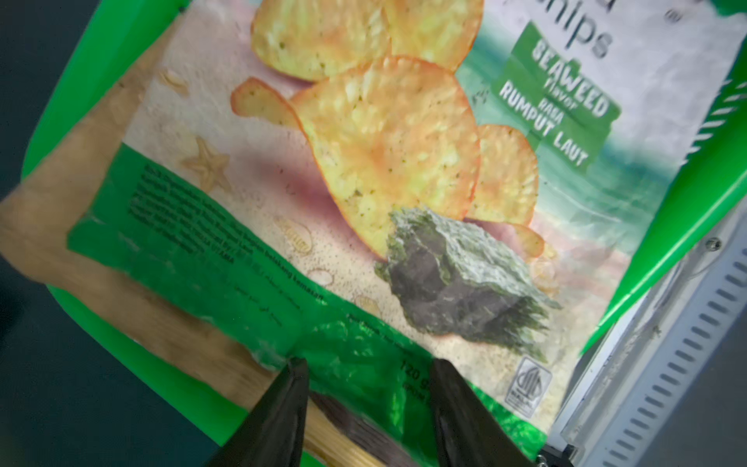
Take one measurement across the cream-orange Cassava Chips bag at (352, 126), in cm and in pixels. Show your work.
Real size ≈ 18.8 cm
Opposite edges: (173, 37), (628, 264)
Size in pixels = √((628 - 173)² + (264 - 37)²) = 508 px
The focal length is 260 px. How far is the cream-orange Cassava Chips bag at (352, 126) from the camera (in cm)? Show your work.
Depth = focal length · real size / size in pixels = 260 · 18.8 / 508 = 9.6 cm
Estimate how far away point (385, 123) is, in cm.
9.1
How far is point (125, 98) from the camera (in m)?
0.101
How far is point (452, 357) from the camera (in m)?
0.094
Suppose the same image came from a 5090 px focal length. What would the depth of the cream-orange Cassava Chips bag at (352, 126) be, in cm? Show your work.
Depth = focal length · real size / size in pixels = 5090 · 18.8 / 508 = 188.4 cm
